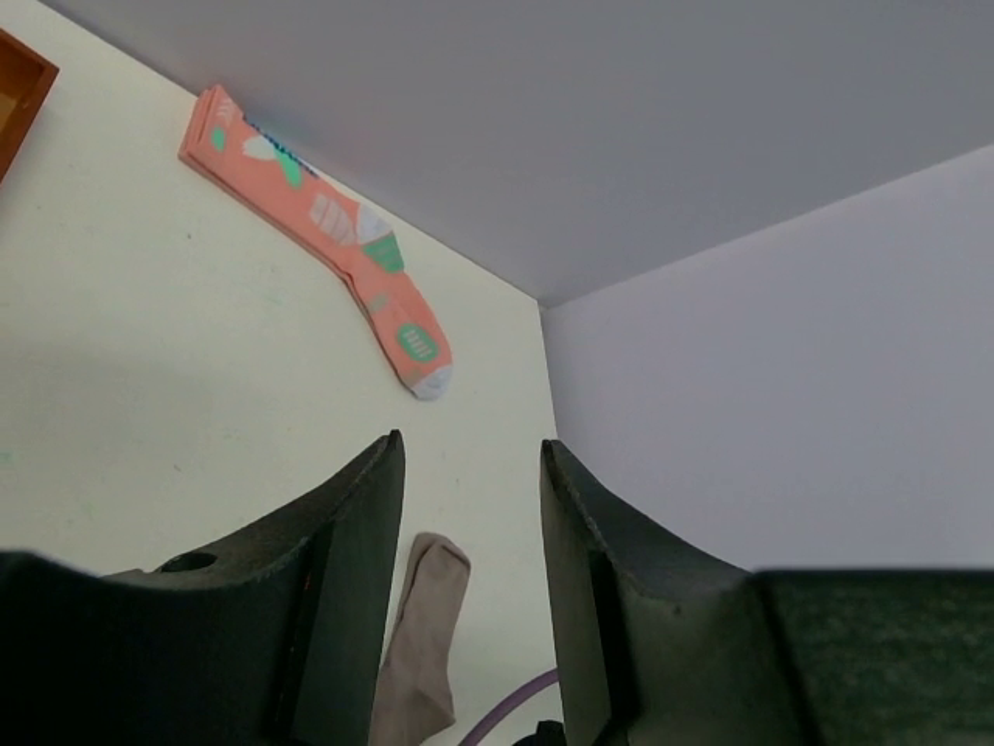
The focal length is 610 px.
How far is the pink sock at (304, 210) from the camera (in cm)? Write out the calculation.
Real size ~ 35.7 cm
Edge pixels: (198, 101), (452, 363)
Size in the image = sqrt((452 - 198)**2 + (363 - 101)**2) = 365 px
Distance = focal length * real size / size in the image = 610 * 35.7 / 365 = 59.7 cm
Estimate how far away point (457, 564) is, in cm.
64.7
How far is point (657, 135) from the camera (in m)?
0.671
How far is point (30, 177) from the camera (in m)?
0.413
